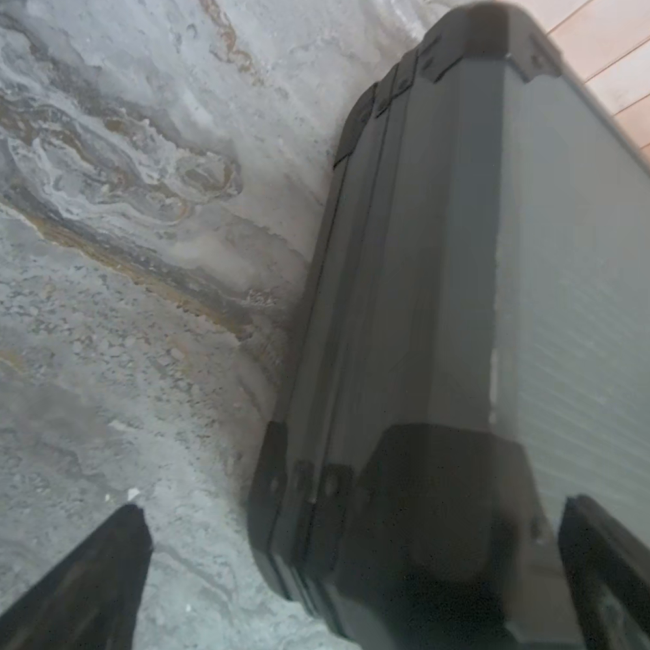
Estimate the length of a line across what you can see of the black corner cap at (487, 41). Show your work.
True size ≈ 5.2 cm
Edges: (423, 42), (550, 41)
Size in the image = sqrt((550 - 423)^2 + (42 - 41)^2) = 127 px
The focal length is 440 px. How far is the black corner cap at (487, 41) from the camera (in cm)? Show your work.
Depth = focal length * true size / size in the image = 440 * 5.2 / 127 = 18.0 cm
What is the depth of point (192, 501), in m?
0.156
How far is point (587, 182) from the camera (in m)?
0.174
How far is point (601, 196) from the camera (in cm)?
17.8
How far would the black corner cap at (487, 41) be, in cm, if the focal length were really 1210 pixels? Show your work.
Depth = focal length * true size / size in the image = 1210 * 5.2 / 127 = 49.5 cm
